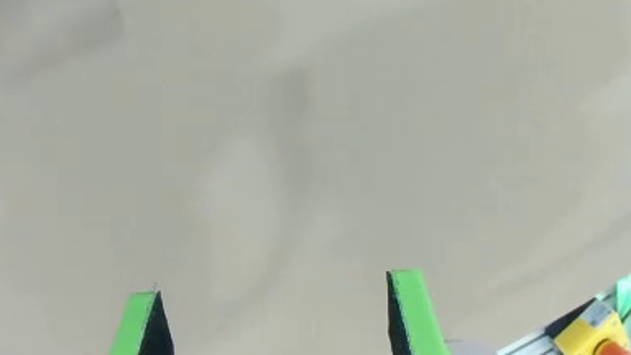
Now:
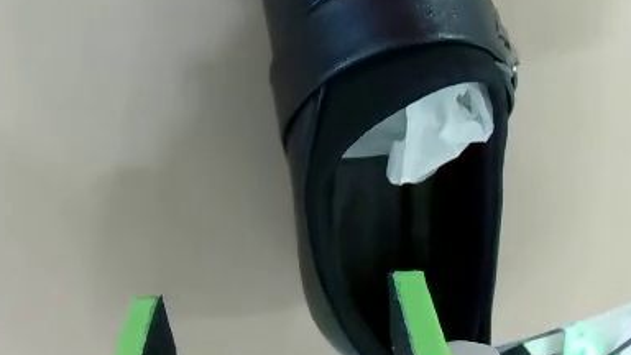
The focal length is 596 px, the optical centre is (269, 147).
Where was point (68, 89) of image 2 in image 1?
[352, 205]
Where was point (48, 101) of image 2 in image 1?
[340, 215]
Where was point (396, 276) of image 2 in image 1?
on the gripper
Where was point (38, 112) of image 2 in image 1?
[333, 224]
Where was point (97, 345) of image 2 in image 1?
out of view
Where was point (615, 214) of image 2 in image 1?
out of view
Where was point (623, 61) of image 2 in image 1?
out of view
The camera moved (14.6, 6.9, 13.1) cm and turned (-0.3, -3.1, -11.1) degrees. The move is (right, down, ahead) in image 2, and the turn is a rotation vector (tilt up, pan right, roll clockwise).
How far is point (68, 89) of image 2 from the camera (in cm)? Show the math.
Same point in image 1: (352, 205)
Lens distortion: too large to triangulate
Estimated depth: about 23.4 cm
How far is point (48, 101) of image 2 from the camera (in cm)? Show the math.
Same point in image 1: (340, 215)
Lens distortion: too large to triangulate
Estimated depth: about 23.4 cm
